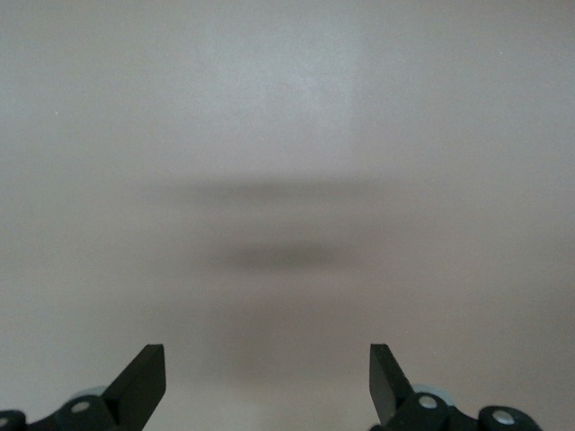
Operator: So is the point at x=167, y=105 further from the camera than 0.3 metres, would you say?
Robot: yes
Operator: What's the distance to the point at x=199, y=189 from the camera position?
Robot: about 0.474 metres
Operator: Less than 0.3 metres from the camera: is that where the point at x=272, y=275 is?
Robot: no
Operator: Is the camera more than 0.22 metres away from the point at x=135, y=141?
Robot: yes
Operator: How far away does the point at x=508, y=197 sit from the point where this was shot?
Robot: about 0.478 metres
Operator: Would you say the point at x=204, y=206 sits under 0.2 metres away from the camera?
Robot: no
